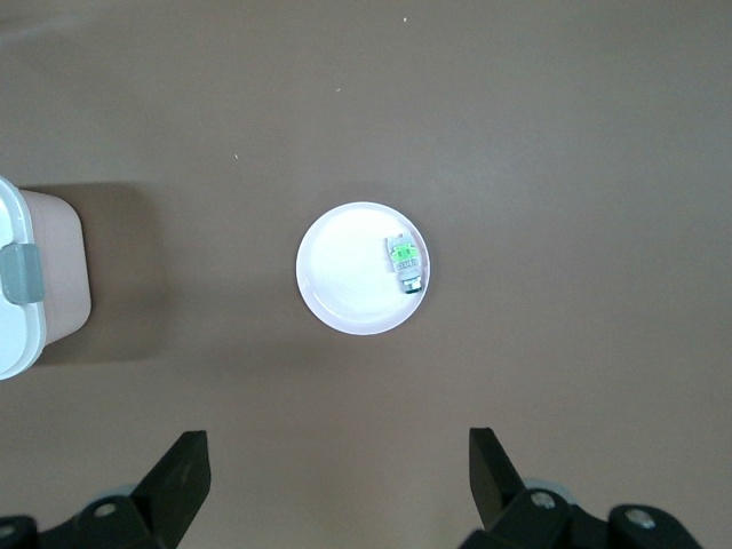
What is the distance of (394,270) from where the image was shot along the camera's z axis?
0.621 m

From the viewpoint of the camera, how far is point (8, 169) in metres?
0.611

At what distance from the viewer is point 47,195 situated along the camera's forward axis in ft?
1.893

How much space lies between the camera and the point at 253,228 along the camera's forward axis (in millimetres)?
621

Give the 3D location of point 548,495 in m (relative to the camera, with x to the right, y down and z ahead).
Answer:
(0.043, 0.052, 0.104)

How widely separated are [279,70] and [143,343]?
1.419 ft

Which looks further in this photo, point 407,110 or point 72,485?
point 72,485

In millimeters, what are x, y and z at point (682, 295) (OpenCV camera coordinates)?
(449, 28, 628)

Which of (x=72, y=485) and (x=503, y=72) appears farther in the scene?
(x=72, y=485)

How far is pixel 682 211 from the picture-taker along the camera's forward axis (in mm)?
615

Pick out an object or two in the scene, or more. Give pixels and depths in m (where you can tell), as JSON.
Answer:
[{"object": "pink plate", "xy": [364, 268], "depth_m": 0.621}, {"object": "clear-and-green block", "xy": [405, 263]}]

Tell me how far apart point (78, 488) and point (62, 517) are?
5.3cm

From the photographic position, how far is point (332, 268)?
0.621 meters

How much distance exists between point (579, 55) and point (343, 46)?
318 millimetres

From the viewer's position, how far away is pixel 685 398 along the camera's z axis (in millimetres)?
646

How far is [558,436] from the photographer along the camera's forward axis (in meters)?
0.653

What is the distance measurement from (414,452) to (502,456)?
570 mm
